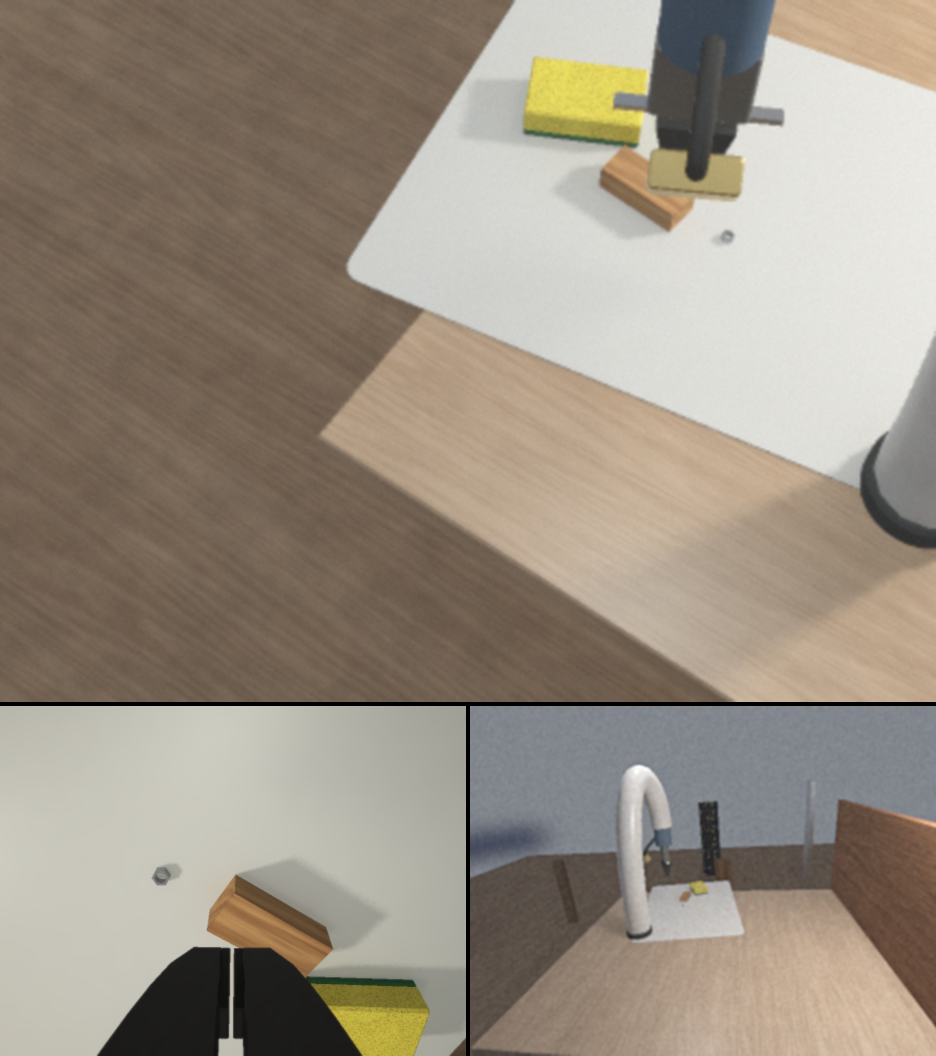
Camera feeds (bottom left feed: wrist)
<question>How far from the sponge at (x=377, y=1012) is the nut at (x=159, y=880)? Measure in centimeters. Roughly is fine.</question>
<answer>16</answer>
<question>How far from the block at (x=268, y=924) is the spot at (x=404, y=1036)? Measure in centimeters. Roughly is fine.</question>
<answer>13</answer>
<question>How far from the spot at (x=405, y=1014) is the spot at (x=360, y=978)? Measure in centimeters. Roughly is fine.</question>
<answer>4</answer>
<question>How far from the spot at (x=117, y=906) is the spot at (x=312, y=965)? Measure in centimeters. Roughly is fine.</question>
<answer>13</answer>
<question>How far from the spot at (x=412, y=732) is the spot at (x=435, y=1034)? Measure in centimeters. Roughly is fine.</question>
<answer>23</answer>
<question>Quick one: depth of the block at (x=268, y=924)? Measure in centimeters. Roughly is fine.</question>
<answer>22</answer>
